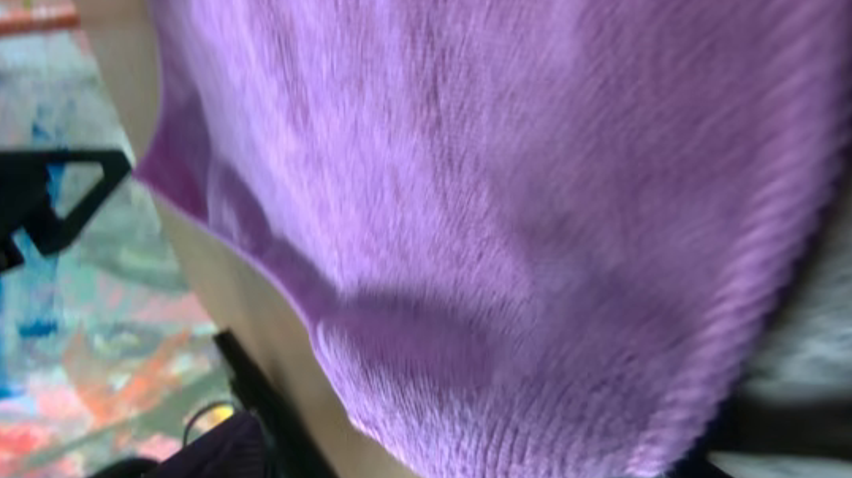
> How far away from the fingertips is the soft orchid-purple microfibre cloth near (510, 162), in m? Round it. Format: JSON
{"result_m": 0.05}
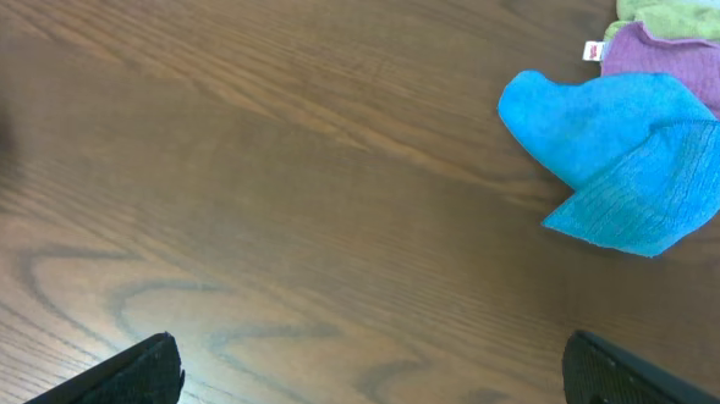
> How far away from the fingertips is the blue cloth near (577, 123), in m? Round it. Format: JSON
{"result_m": 0.40}
